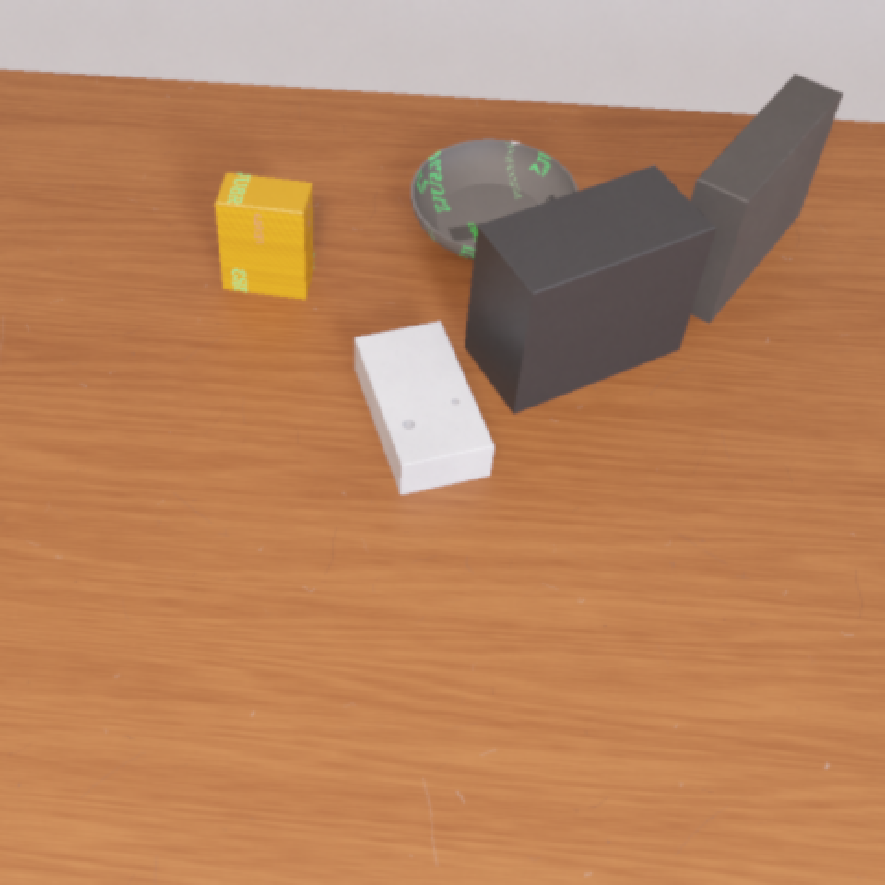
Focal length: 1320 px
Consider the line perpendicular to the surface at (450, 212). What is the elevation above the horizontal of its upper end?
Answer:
90 degrees.
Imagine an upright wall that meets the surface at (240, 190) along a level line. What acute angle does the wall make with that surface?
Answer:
90 degrees.
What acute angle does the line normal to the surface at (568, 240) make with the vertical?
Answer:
0 degrees.
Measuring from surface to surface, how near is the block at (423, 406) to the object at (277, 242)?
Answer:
0.060 m.
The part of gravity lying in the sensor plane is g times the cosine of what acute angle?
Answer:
51 degrees.
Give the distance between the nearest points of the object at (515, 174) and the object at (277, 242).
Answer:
0.064 m.
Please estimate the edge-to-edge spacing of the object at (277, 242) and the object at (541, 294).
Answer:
0.098 m.
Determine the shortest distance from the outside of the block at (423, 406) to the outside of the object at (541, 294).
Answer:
0.015 m.
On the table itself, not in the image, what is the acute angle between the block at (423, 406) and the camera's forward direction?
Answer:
22 degrees.
